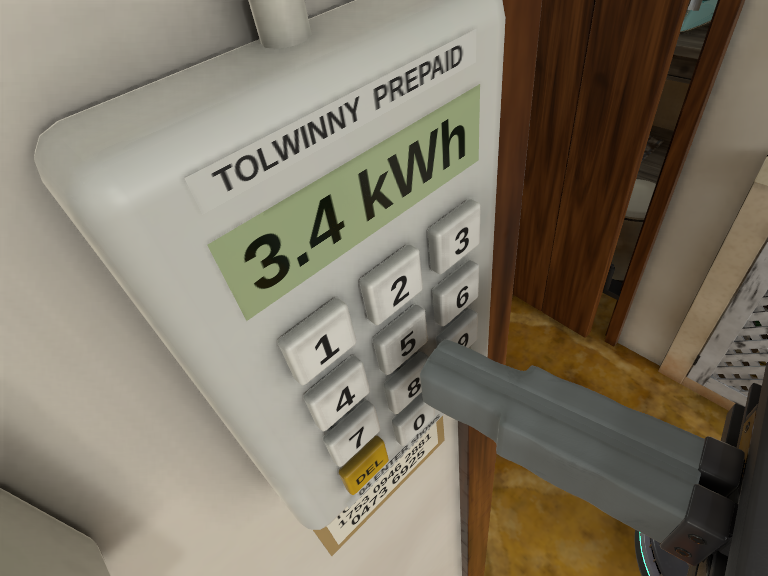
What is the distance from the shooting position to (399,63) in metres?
0.145

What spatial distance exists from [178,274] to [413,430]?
177 mm

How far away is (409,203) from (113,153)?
100mm

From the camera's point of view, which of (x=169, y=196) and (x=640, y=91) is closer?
(x=169, y=196)

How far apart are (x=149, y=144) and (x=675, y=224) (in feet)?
5.074

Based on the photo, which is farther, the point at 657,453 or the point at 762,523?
the point at 657,453

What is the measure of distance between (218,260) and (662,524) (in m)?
0.159

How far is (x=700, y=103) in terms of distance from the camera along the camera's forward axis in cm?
111.6

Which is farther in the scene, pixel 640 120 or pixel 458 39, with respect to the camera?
pixel 640 120

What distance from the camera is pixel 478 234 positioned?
8.35 inches

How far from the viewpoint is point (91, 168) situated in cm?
10.7

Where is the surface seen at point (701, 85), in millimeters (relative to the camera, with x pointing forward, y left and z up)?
(1094, -736, 470)

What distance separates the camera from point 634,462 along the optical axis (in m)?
0.153

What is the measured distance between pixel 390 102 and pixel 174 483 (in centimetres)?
20.9

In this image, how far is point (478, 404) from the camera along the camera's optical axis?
177mm

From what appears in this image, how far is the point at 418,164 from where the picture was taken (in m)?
0.171

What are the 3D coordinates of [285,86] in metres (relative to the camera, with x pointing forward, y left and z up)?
(0.127, 0.027, 0.054)

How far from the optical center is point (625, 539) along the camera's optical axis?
1343 millimetres

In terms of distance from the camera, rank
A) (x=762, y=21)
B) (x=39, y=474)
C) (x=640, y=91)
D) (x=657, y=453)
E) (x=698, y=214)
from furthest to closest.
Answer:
1. (x=698, y=214)
2. (x=640, y=91)
3. (x=762, y=21)
4. (x=39, y=474)
5. (x=657, y=453)

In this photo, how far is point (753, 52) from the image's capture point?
101.3cm

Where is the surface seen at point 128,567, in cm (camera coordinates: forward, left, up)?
(24.2, 13.1, -14.3)

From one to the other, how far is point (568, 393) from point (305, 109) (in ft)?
0.434

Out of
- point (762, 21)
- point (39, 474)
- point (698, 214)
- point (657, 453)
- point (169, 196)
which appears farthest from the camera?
point (698, 214)
